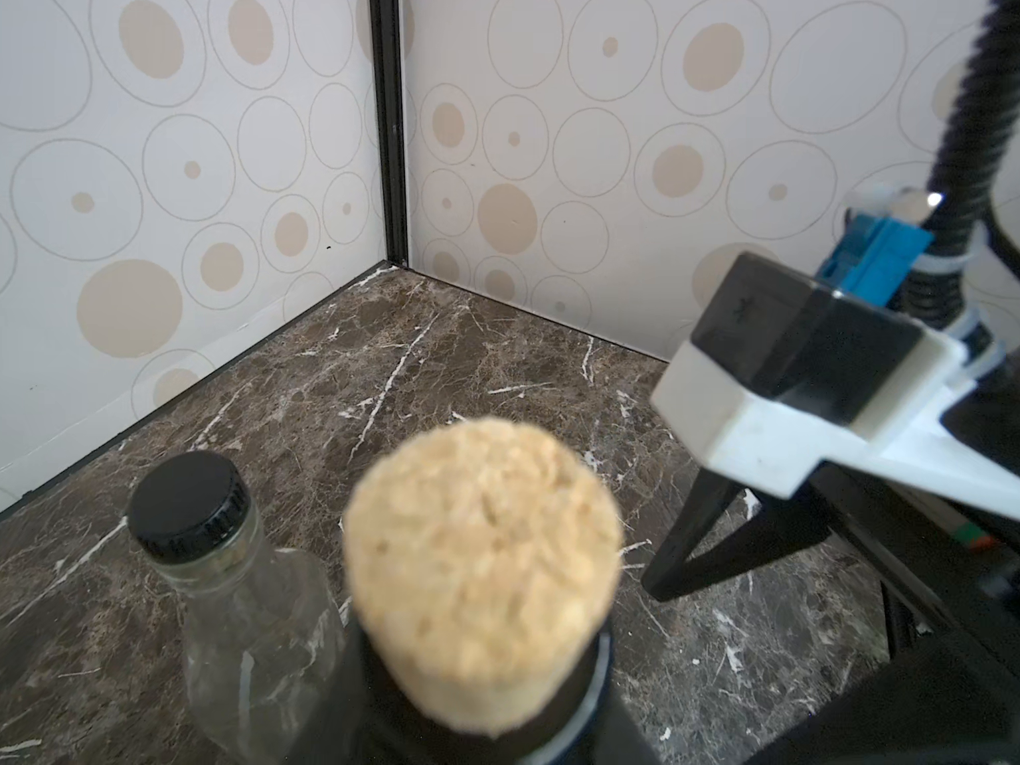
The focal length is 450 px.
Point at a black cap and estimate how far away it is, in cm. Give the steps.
Position in the image: (188, 506)
Endpoints: (158, 464), (217, 547)
Apparent span = sqrt((217 - 158)^2 + (547 - 464)^2) = 102 px
Real span: about 2.9 cm
Depth = focal length * real span / apparent span = 450 * 2.9 / 102 = 12.8 cm
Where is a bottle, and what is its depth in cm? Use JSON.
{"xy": [263, 636], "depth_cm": 15.6}
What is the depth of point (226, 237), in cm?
55.5
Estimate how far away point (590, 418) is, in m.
0.53
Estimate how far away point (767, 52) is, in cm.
45.8
